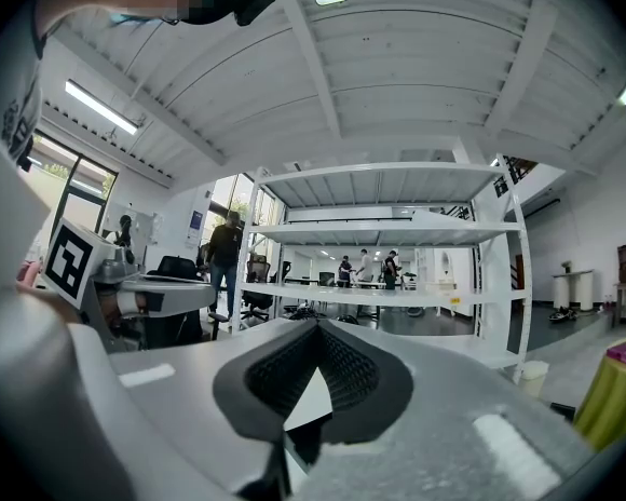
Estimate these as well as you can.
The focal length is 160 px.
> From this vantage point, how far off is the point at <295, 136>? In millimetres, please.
1847mm.
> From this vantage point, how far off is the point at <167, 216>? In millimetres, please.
3034mm.
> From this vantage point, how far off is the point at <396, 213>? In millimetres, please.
5998mm.
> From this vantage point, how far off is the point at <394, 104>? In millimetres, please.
1201mm.
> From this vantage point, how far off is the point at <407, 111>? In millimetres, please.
1249mm.
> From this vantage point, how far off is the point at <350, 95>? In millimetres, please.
1206mm.
